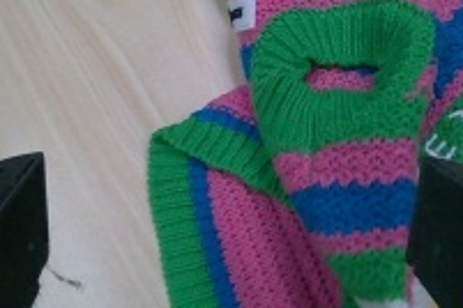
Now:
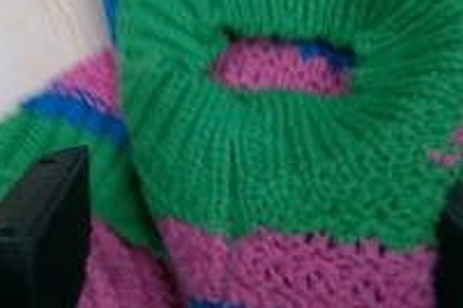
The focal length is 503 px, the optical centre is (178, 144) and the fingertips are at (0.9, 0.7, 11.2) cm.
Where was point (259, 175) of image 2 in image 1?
[326, 123]
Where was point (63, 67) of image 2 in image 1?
[213, 97]
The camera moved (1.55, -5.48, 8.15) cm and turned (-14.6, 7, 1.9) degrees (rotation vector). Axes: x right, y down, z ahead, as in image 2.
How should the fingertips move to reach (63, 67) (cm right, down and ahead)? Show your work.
Same point in image 1: (213, 97)
Lens distortion: small
With the camera's turn undone = (213, 97) rotated by (14.6, -7, -1.9) degrees = (147, -39)
Parallax in y = -39 - 67 = -106 px
Pixels from centre = -39 - 144 = -183 px
Depth = (focal length × move down - pixels from centre × move ahead) / parallax = (503 × (-5.48) - (-183) × 8.15) / (-106) = (-2756.44 - (-1491.45)) / (-106) = -1264.99 / (-106) = 11.9 cm
Right of the camera = (x - centre x) × depth / focal length = (63 - 178) × 11.9 / 503 = -2.7 cm
Down from the camera = (y - centre y) × depth / focal length = (67 - 144) × 11.9 / 503 = -1.8 cm
From the fingertips = (right, down, depth) - fingertips = (-2.7, -1.8, 11.9) - (0.9, 0.7, 11.2) = (-3.6, -2.5, 0.7) cm
Between the fingers? no
